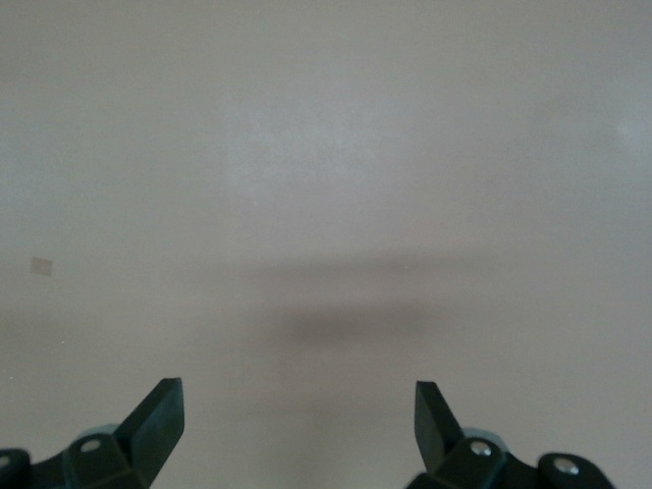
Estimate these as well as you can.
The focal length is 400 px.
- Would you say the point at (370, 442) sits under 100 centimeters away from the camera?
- Yes
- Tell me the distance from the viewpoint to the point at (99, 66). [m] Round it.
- Approximately 0.53 meters
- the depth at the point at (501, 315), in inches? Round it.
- Approximately 23 inches
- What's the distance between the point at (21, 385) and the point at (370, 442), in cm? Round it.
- Approximately 53 centimeters
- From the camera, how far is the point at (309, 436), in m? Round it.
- Approximately 0.60 meters
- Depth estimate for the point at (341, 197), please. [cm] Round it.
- Approximately 55 centimeters
